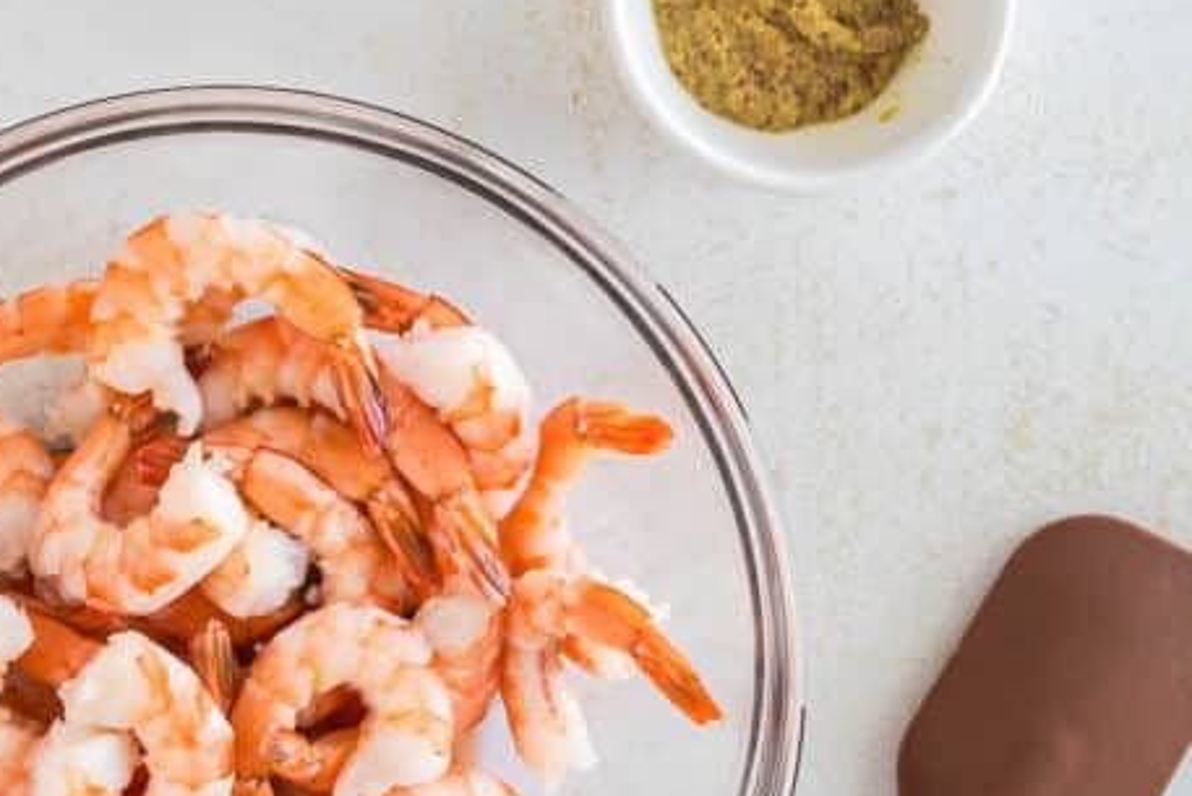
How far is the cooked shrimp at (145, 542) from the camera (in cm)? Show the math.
Edge pixels: (195, 443), (65, 604)
Actual size: about 4.3 cm
Apparent size = sqrt((195 - 65)^2 + (604 - 443)^2) = 207 px
Focal length: about 3120 px
Depth = focal length * actual size / apparent size = 3120 * 4.3 / 207 = 64.8 cm
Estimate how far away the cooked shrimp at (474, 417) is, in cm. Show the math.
Edge pixels: (380, 334), (509, 509)
Actual size: about 4.6 cm
Apparent size = sqrt((509 - 380)^2 + (509 - 334)^2) = 217 px
Depth = focal length * actual size / apparent size = 3120 * 4.6 / 217 = 66.1 cm
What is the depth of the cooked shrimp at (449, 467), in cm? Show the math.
Edge pixels: (387, 360), (485, 595)
Actual size: about 5.4 cm
Apparent size = sqrt((485 - 387)^2 + (595 - 360)^2) = 255 px
Depth = focal length * actual size / apparent size = 3120 * 5.4 / 255 = 66.1 cm
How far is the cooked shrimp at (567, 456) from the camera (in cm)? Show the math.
Edge pixels: (651, 413), (513, 577)
Actual size: about 4.6 cm
Apparent size = sqrt((651 - 513)^2 + (577 - 413)^2) = 214 px
Depth = focal length * actual size / apparent size = 3120 * 4.6 / 214 = 67.1 cm
